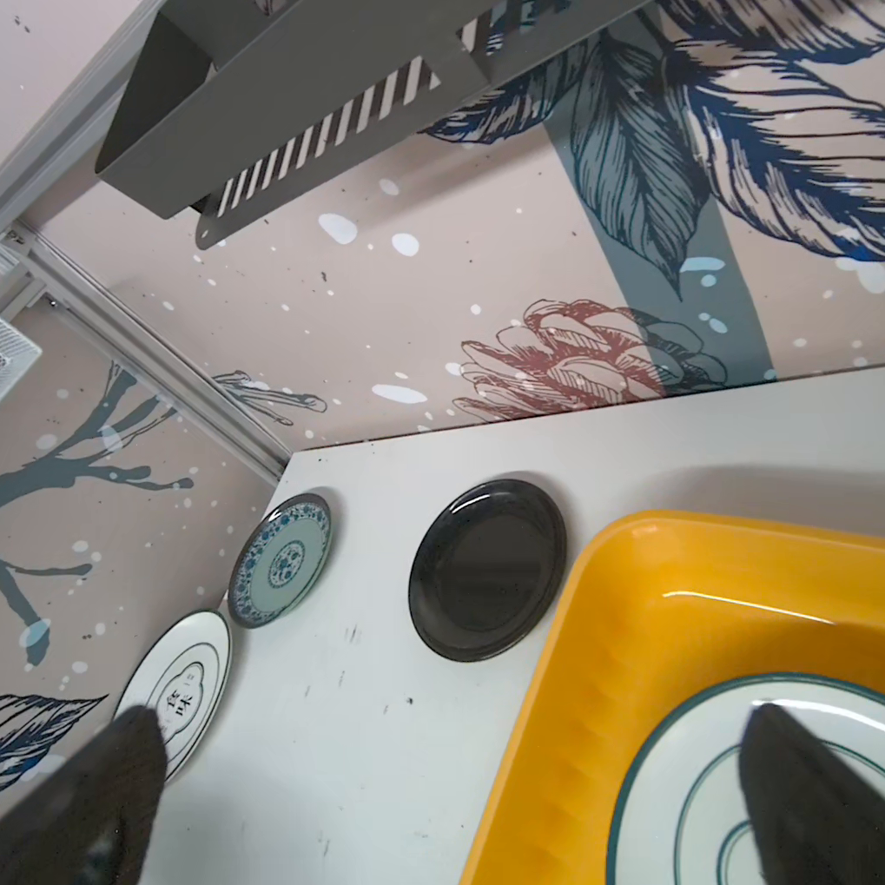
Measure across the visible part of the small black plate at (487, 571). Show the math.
Physical size ≈ 15.0 cm
Edge pixels: (432, 650), (541, 490)
Size in the image = √((541 - 432)² + (650 - 490)²) = 194 px
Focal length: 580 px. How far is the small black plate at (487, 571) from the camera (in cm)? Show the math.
Depth = focal length × physical size / size in the image = 580 × 15.0 / 194 = 44.8 cm
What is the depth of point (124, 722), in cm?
8.6
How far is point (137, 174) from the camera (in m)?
0.28
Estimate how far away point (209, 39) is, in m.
0.34
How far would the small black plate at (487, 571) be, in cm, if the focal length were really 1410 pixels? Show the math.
Depth = focal length × physical size / size in the image = 1410 × 15.0 / 194 = 109.0 cm
